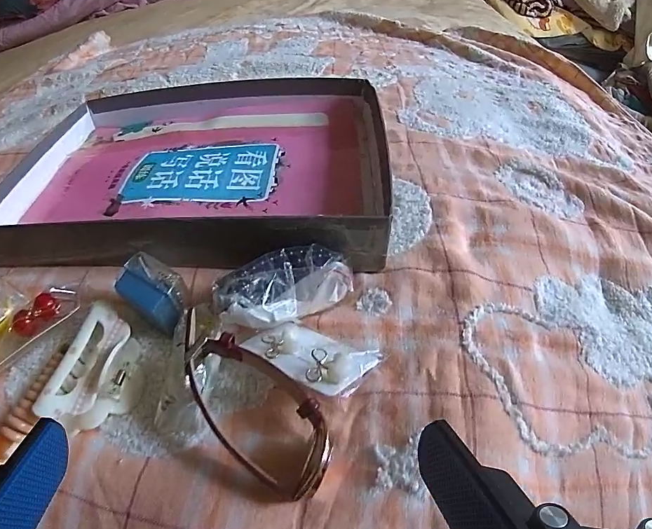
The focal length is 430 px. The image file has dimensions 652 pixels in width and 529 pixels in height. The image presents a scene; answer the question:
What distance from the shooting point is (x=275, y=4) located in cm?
94.8

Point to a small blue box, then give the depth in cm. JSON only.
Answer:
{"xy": [149, 296], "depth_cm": 20.4}

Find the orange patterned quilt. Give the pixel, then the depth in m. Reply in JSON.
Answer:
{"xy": [563, 209], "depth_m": 0.300}

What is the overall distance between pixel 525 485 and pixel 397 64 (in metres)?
0.53

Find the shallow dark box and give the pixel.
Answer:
[376,153]

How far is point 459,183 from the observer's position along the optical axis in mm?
317

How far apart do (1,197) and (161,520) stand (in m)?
0.29

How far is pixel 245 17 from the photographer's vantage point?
2.746ft

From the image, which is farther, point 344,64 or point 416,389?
point 344,64

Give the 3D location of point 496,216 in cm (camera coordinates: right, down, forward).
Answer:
(12.2, -3.6, 28.9)

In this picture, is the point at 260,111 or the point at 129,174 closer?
the point at 129,174

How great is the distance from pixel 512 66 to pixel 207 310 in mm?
581

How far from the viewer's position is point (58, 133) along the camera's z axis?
0.35 metres

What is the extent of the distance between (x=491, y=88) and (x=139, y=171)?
1.421 feet

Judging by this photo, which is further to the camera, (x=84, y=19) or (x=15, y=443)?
(x=84, y=19)

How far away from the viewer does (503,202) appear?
0.30m

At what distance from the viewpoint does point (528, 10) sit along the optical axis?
1.23 m

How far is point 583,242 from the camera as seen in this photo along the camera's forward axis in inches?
10.86

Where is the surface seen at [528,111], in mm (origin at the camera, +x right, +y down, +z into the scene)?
(242, -178, 441)

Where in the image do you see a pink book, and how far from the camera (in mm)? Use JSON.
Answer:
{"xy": [191, 181], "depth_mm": 320}

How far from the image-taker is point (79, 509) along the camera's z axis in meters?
0.15

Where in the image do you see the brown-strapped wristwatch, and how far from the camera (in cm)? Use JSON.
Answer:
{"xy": [275, 427], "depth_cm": 19.1}
